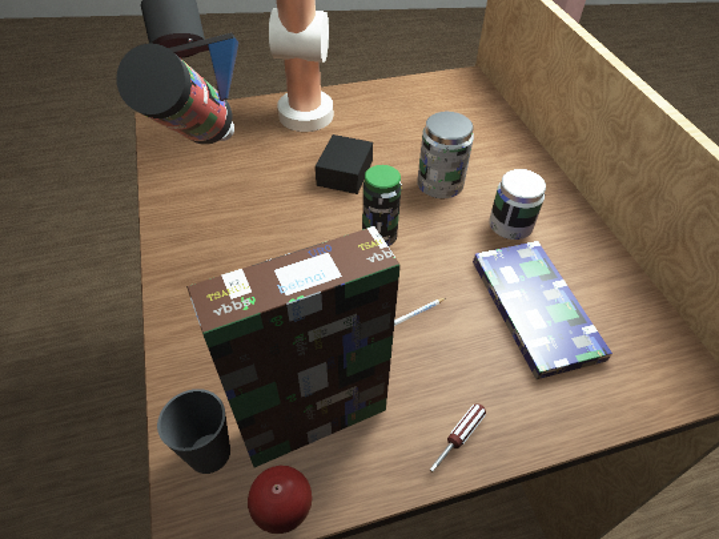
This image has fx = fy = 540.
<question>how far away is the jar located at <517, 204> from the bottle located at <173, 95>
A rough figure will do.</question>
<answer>I get 58 cm.</answer>
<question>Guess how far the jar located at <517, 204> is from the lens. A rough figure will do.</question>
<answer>87 cm, roughly.</answer>
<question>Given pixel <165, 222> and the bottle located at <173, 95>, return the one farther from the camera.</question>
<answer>It would be pixel <165, 222>.</answer>
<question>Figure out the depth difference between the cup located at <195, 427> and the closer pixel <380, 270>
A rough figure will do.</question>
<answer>Depth difference is 18 cm.</answer>
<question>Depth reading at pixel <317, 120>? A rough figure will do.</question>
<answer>Close to 111 cm.</answer>
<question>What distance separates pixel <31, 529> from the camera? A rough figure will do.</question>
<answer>Roughly 150 cm from the viewpoint.</answer>
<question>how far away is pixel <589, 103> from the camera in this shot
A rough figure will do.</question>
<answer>94 cm.</answer>
